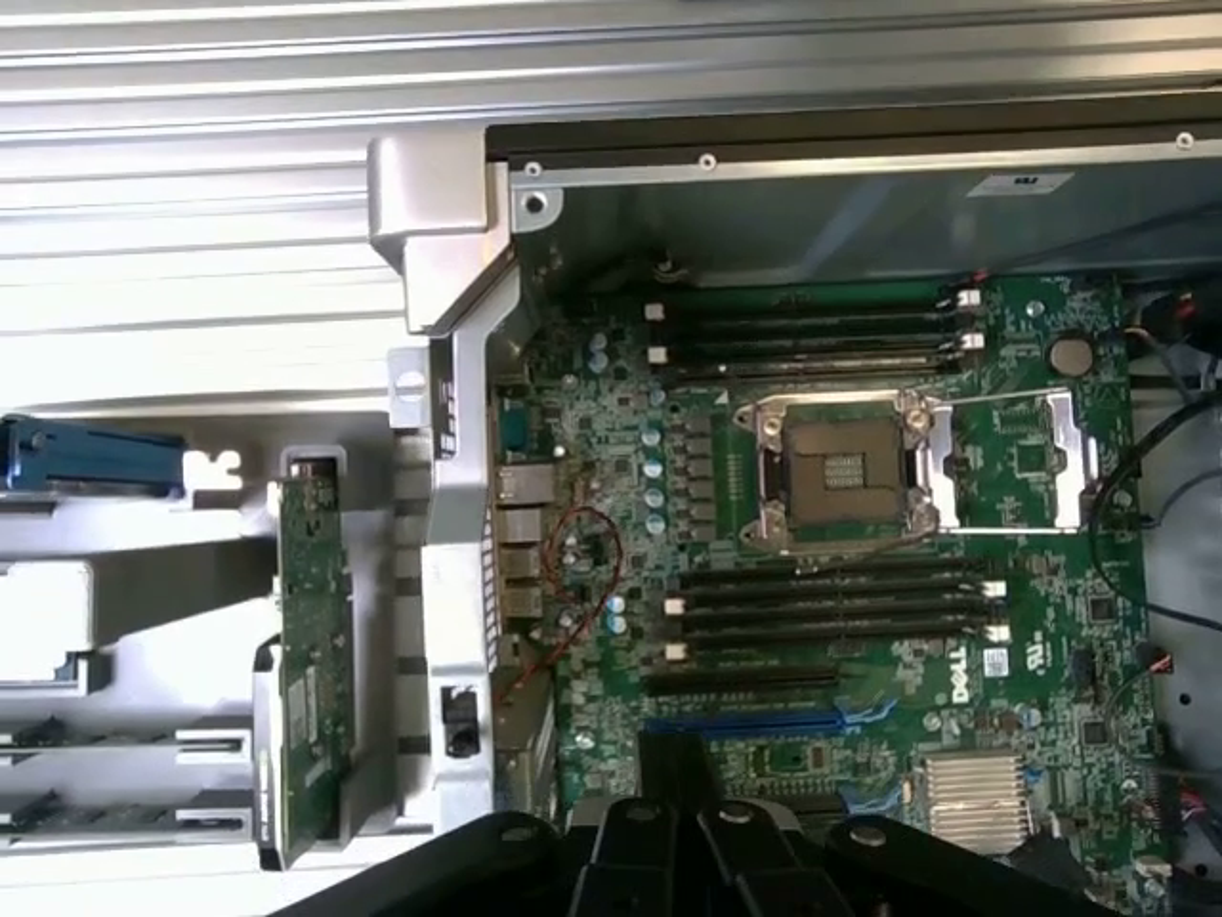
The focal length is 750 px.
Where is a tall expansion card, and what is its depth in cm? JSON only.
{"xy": [302, 667], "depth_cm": 30.9}
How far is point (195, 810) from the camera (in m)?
0.345
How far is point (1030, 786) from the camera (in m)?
0.355
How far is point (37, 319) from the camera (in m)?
0.388
